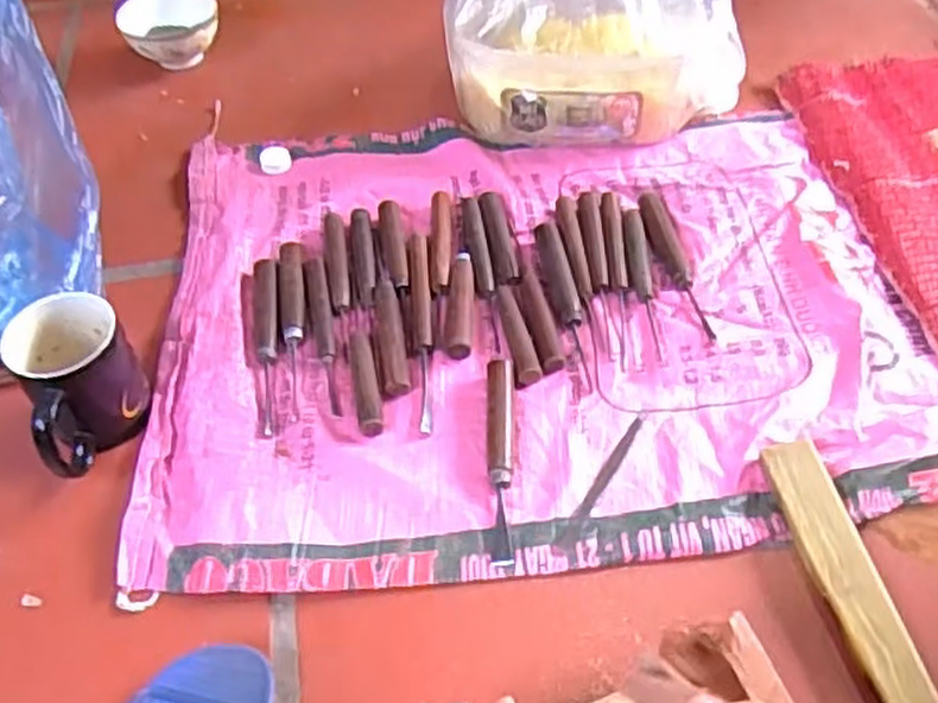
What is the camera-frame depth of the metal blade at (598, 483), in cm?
65.4
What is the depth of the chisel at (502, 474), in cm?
65.7
